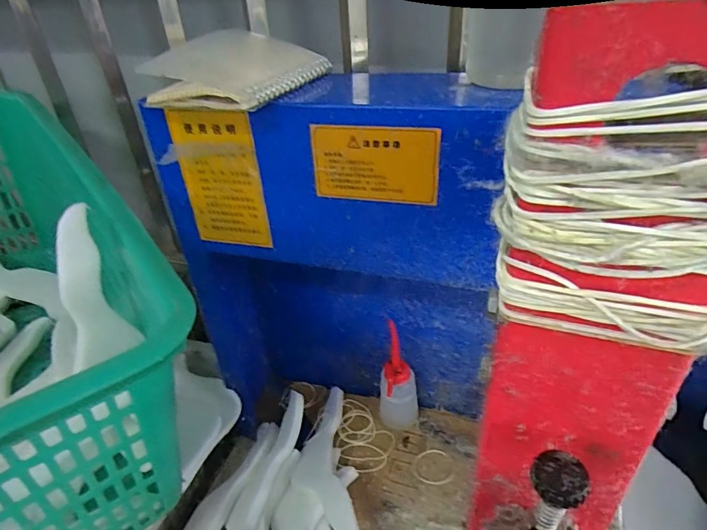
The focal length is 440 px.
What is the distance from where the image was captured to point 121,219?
0.356 m

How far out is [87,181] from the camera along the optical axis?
1.355 feet

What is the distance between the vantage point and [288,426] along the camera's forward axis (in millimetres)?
570

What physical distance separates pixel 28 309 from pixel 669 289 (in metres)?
0.701

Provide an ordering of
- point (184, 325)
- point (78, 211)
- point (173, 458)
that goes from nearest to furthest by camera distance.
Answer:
point (184, 325), point (78, 211), point (173, 458)

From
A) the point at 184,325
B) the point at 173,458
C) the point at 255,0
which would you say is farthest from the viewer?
the point at 255,0

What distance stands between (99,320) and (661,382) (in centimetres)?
37.2

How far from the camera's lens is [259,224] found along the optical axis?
0.411 meters

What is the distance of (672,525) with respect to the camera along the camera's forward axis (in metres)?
0.418

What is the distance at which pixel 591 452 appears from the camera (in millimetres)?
174

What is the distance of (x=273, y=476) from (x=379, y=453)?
0.457 feet

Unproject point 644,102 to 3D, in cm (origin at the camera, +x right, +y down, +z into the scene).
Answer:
(6.7, -3.8, 10.4)

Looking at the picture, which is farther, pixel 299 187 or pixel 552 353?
pixel 299 187

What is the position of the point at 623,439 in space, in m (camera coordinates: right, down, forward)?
(0.099, 0.064, 0.165)

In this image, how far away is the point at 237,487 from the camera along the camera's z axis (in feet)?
1.735

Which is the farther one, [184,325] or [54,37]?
[54,37]

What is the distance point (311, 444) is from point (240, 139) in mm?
396

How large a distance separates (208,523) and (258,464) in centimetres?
8.3

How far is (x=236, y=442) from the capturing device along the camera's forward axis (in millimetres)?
611

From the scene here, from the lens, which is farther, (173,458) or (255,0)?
(255,0)

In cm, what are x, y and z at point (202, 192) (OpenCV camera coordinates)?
(-13.9, -6.7, 40.6)

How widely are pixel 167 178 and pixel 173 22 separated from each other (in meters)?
0.186

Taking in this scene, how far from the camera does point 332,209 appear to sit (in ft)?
1.234
